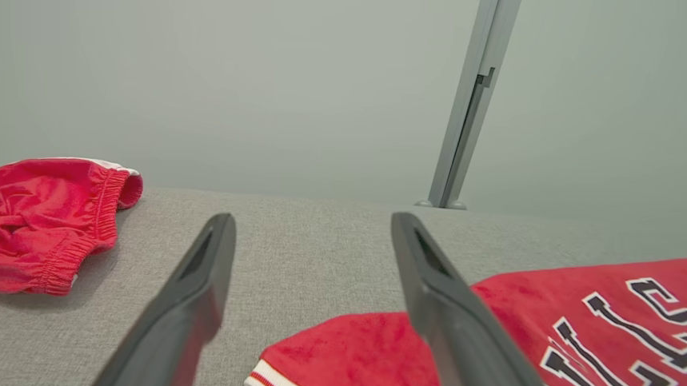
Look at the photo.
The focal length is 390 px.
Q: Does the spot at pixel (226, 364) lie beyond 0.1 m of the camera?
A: Yes
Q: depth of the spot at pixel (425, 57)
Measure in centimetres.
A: About 65.7 cm from the camera.
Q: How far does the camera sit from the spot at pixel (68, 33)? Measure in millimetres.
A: It's roughly 570 mm from the lens.
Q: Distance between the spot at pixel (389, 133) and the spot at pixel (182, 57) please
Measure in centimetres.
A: Estimated: 36.8 cm.
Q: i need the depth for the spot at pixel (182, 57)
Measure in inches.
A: It's 23.9 in away.
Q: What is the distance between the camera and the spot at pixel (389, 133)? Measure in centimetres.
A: 70.8 cm.
